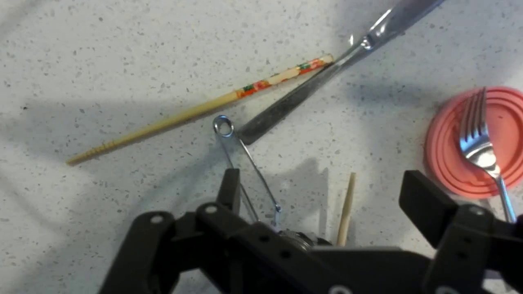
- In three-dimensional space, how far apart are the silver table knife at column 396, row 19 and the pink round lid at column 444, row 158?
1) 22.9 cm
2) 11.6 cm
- 2
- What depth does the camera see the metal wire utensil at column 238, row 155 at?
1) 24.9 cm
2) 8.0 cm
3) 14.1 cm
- 1
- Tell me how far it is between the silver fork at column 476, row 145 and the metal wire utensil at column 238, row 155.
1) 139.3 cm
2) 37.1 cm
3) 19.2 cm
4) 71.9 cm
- 3
